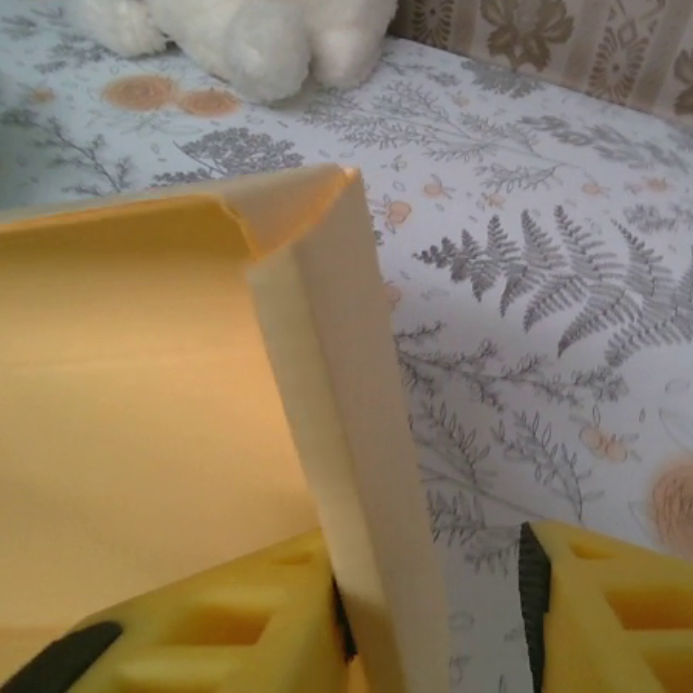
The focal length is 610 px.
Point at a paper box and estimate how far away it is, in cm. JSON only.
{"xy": [176, 408], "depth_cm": 11.7}
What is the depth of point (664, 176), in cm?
35.3
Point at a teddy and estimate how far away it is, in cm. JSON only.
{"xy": [266, 20], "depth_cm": 30.4}
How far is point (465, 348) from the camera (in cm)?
25.3
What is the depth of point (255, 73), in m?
0.30
